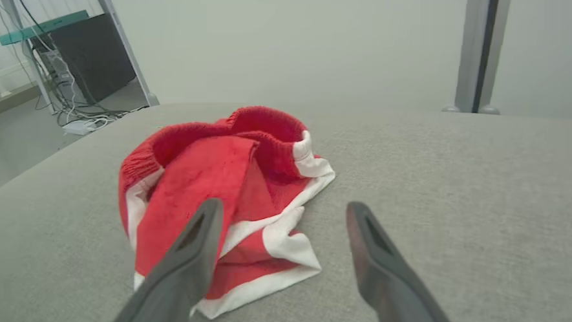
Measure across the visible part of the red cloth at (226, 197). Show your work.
Actual size: about 13.5 cm
Edge pixels: (208, 124), (252, 301)
Size in pixels = sqrt((252 - 208)^2 + (301 - 124)^2) = 182 px
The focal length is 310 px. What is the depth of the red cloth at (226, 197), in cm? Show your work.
Distance from the camera = focal length * actual size / size in pixels = 310 * 13.5 / 182 = 23.0 cm
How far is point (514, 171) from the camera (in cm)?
25.7
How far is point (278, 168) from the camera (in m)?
0.26
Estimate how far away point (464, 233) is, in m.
0.22
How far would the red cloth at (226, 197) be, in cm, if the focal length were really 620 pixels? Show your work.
Distance from the camera = focal length * actual size / size in pixels = 620 * 13.5 / 182 = 46.0 cm
